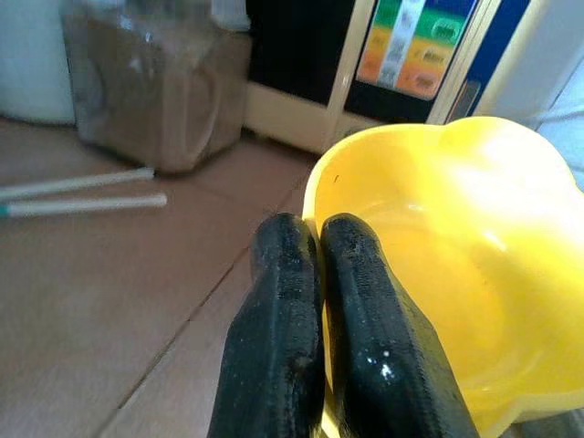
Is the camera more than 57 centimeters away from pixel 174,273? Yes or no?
no
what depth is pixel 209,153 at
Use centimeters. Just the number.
31.5
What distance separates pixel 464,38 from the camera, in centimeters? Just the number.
27.6
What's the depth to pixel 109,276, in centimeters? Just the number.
21.5
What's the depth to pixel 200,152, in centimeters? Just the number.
29.8
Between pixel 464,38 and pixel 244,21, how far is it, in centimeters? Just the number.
16.7
